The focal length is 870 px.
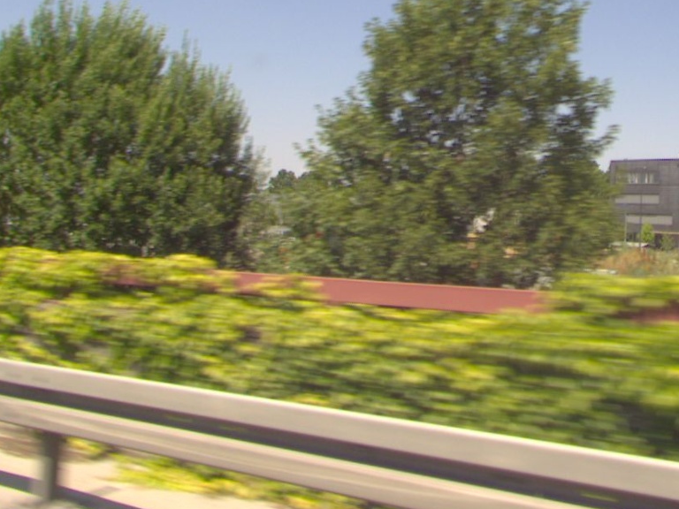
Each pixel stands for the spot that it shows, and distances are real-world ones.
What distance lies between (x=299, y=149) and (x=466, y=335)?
13.8 metres

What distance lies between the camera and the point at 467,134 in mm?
17666

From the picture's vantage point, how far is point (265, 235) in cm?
2144

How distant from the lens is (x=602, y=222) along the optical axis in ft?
47.2

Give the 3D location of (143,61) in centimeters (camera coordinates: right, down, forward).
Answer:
(-442, -428, 2044)

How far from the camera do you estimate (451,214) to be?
1683 cm

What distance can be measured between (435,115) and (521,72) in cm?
179

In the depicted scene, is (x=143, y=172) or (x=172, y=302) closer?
(x=172, y=302)

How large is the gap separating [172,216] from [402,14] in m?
6.84

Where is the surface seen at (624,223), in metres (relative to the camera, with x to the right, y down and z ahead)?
(5.20, -0.54, 15.32)

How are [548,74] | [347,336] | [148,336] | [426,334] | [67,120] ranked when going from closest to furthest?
1. [426,334]
2. [347,336]
3. [148,336]
4. [548,74]
5. [67,120]

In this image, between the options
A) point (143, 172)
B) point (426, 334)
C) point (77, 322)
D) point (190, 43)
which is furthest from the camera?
point (190, 43)

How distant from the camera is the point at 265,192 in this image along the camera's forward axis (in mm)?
22070

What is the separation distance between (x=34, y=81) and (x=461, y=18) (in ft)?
32.0

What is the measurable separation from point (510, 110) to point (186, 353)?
10.00 meters

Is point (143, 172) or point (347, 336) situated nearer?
point (347, 336)

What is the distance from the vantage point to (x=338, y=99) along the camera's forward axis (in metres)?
17.5

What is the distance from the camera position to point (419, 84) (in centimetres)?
1500

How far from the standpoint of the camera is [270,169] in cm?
2220

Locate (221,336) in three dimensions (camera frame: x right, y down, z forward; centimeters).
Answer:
(-63, 42, 493)

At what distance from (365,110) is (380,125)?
2.73ft

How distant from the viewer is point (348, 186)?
17.3 metres

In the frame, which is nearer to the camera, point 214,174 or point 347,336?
point 347,336
